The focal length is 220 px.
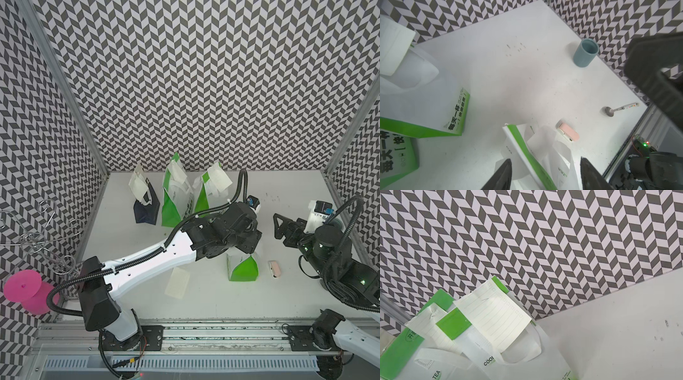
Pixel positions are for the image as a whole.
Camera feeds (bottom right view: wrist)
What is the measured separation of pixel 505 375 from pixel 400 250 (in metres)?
0.497

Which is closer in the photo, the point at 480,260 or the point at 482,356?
the point at 482,356

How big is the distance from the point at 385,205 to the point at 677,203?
26.25 inches

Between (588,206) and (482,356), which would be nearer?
(482,356)

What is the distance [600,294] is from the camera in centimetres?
62.1

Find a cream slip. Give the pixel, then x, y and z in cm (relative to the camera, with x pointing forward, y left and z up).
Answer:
(497, 320), at (35.7, 5.2, -5.5)

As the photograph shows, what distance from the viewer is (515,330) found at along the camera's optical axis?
0.345 metres

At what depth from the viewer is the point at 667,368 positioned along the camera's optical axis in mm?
349

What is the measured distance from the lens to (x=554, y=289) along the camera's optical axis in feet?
2.117

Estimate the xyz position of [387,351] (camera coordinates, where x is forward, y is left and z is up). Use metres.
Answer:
(0.398, 0.242, -0.109)

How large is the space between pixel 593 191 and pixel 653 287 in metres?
0.249

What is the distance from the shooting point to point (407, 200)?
59.9 centimetres

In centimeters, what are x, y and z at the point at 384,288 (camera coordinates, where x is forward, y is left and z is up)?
(79.7, 46.9, -2.3)

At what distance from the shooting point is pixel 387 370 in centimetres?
38.6

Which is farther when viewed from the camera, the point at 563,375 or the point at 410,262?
the point at 410,262

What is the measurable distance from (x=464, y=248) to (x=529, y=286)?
0.628ft

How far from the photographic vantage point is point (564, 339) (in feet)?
1.793

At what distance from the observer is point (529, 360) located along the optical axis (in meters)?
0.380
